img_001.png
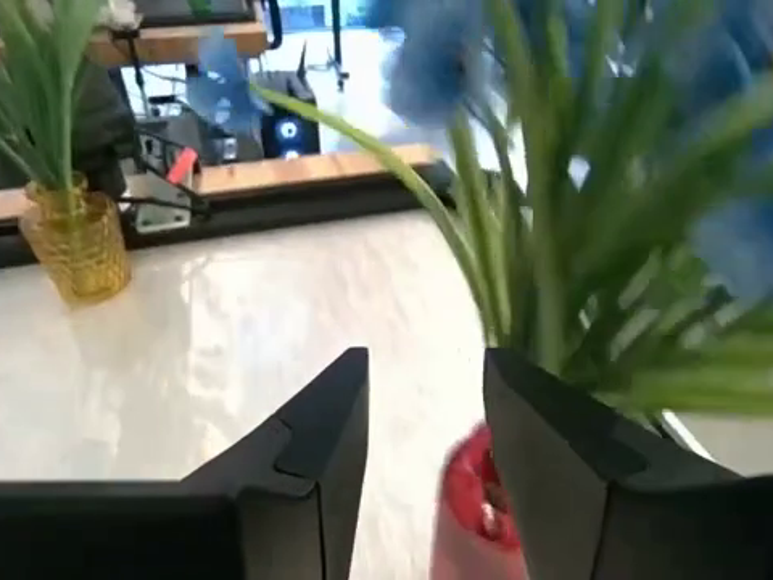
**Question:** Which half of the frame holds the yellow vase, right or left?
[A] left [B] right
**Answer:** [A] left

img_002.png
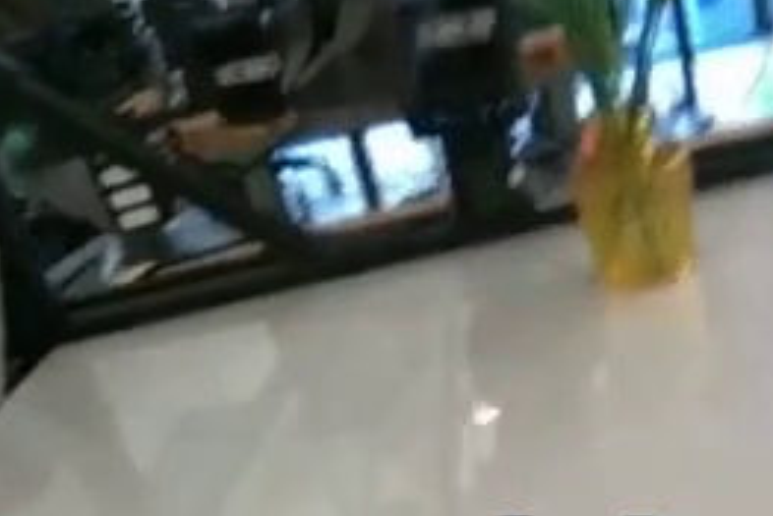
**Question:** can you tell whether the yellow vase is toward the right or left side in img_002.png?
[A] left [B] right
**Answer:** [B] right

